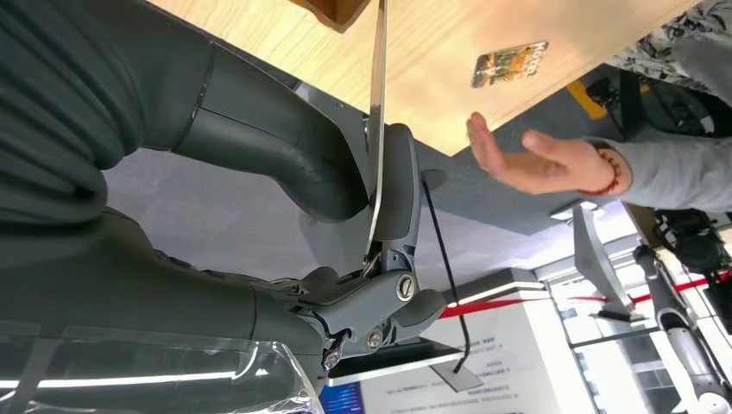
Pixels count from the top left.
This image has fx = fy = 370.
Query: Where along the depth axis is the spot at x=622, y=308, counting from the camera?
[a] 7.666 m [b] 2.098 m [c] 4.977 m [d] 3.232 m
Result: d
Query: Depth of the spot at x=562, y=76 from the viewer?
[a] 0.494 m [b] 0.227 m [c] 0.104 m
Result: a
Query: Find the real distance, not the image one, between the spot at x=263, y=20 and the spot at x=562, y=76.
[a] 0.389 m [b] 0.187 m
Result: a
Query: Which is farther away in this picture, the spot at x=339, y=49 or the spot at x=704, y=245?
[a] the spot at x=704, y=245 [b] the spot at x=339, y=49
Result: a
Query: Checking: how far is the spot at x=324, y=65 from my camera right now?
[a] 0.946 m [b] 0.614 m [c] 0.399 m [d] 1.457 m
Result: c
